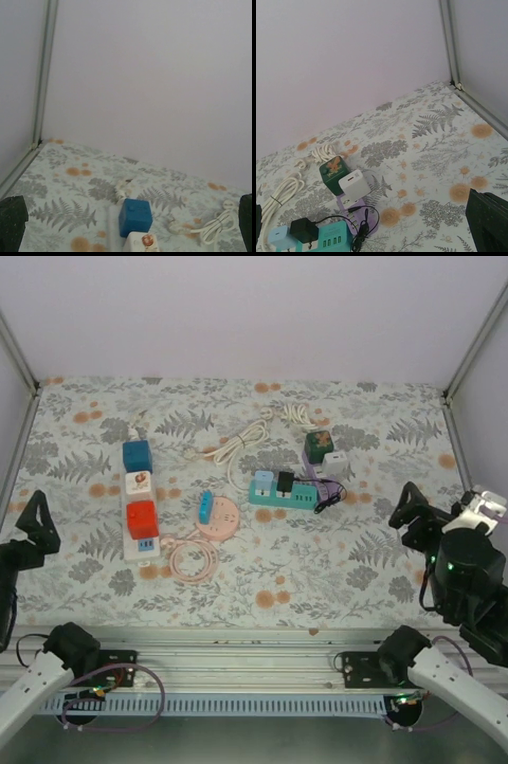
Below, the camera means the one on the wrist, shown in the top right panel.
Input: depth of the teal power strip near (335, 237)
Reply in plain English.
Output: It's 16.7 inches away.
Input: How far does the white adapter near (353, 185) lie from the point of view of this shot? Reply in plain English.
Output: Its depth is about 17.6 inches.
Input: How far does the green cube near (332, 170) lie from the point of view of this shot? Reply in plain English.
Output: It's 18.6 inches away.
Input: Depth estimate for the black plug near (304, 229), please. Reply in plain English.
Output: Roughly 15.7 inches from the viewpoint.
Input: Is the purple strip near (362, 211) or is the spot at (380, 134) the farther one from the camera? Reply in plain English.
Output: The more distant is the spot at (380, 134).
